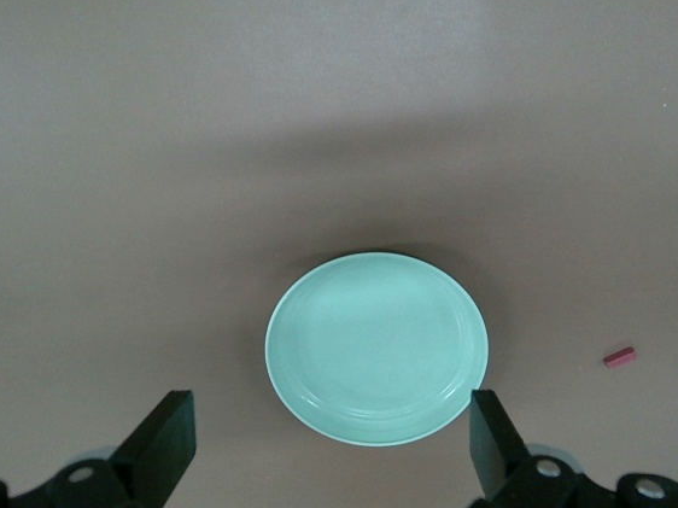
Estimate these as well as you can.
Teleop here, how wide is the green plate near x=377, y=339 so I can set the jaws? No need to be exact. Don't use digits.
Twenty centimetres.
